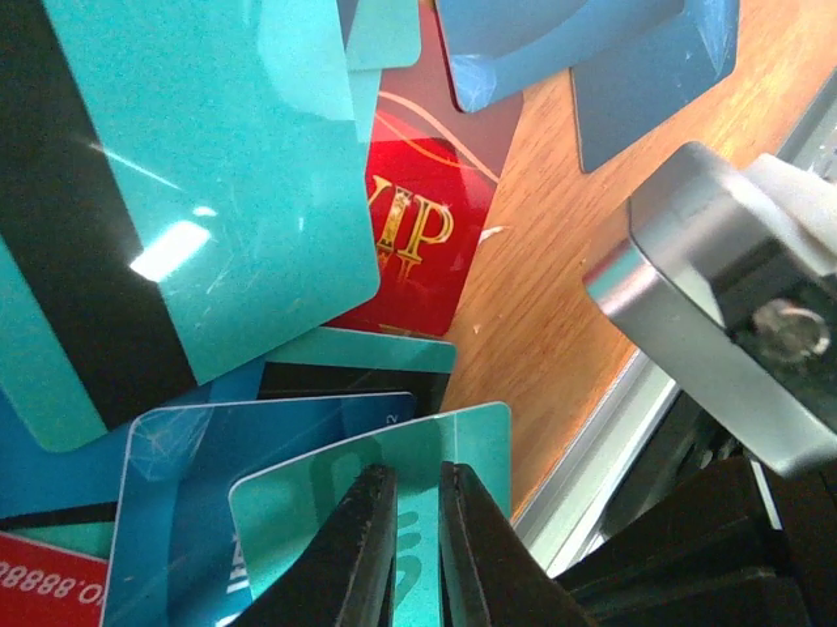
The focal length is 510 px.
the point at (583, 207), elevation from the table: 0.000 m
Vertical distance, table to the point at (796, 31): 0.000 m
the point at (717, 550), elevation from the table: 0.055 m
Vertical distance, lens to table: 0.074 m
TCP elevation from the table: 0.015 m
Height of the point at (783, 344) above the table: 0.061 m
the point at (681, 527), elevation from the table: 0.047 m
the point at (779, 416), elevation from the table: 0.062 m
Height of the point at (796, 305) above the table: 0.061 m
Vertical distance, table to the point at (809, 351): 0.063 m
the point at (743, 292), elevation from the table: 0.056 m
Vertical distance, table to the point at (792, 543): 0.065 m
